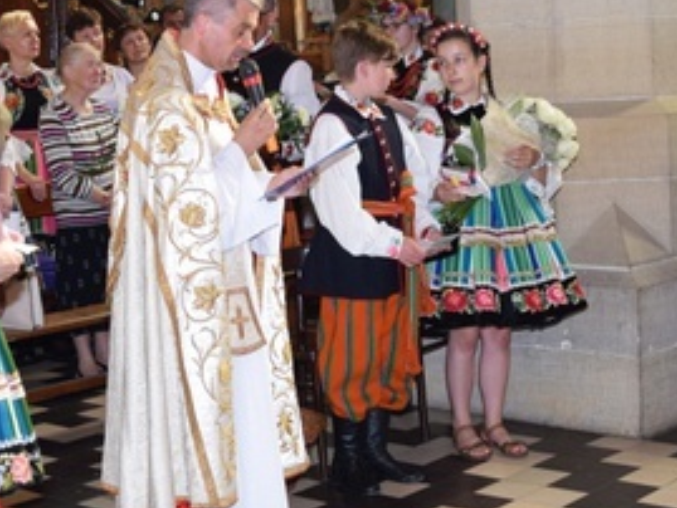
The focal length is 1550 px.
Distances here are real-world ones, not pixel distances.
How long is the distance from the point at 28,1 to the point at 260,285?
4.61 m

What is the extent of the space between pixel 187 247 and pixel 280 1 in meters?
10.7

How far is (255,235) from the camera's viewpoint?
15.6ft

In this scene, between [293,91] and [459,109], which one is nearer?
[459,109]

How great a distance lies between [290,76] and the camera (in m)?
7.38

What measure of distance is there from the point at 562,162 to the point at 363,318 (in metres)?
1.02

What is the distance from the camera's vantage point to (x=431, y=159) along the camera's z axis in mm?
5607

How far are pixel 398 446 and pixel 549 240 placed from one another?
1.04 meters

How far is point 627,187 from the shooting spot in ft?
21.0

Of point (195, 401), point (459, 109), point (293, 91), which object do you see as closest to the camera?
point (195, 401)

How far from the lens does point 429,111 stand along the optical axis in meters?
5.69

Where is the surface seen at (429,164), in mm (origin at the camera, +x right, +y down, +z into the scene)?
(322, -321, 5599)

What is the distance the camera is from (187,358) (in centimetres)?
457

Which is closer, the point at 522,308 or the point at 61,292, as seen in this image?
the point at 522,308

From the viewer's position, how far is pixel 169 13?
10.2m

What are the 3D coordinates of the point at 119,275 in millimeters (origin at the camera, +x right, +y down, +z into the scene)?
(-669, 65, 4705)

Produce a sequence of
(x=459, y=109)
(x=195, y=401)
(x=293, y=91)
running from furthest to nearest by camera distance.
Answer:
(x=293, y=91) > (x=459, y=109) > (x=195, y=401)

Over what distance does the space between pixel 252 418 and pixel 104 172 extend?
9.54 feet

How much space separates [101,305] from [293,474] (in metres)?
2.50

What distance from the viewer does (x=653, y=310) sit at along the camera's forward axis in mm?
6185

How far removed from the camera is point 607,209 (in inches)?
252

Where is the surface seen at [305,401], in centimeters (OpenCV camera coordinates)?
(-13, 59, 620)

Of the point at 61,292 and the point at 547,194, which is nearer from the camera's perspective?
the point at 547,194
